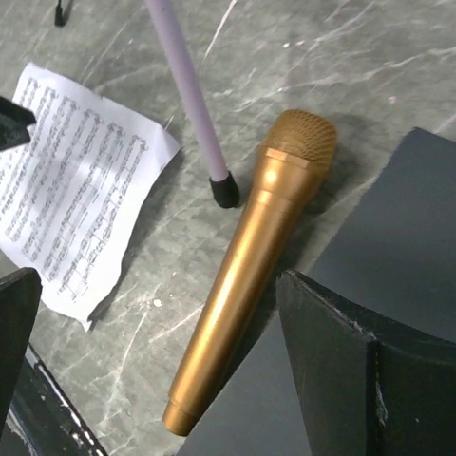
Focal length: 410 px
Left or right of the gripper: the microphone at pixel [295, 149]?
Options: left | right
right
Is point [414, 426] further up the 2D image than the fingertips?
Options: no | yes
no
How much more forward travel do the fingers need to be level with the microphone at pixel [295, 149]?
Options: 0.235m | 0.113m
0.113m
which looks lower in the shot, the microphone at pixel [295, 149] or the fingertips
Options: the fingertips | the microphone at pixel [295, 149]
the fingertips
